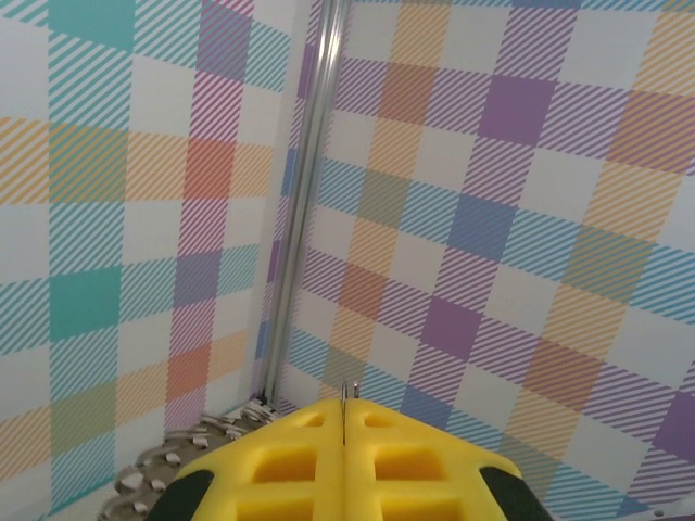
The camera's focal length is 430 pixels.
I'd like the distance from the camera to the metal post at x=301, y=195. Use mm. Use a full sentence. From the lens, the metal post at x=301, y=195 is about 802 mm away.
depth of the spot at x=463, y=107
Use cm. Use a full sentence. The estimated depth of the spot at x=463, y=107 from the camera is 64.5 cm.
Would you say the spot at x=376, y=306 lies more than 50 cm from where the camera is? yep
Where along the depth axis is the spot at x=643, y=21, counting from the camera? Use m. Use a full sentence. The spot at x=643, y=21 has a depth from the camera of 0.513 m.
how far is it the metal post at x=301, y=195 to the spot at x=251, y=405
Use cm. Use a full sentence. The metal post at x=301, y=195 and the spot at x=251, y=405 sit about 44.6 cm from each other.
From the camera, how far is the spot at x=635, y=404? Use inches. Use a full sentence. The camera sees the spot at x=635, y=404 at a depth of 22.9 in.
